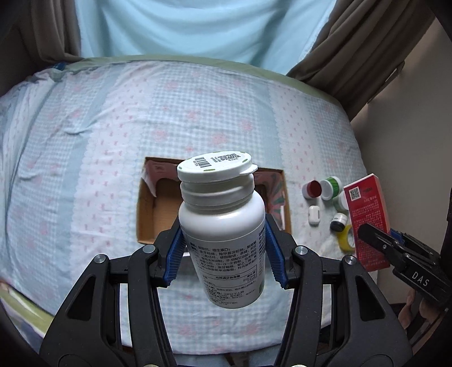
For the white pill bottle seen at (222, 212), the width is 44 mm.
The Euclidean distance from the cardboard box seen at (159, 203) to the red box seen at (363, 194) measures 387 mm.
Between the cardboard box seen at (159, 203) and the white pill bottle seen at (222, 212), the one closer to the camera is the white pill bottle.
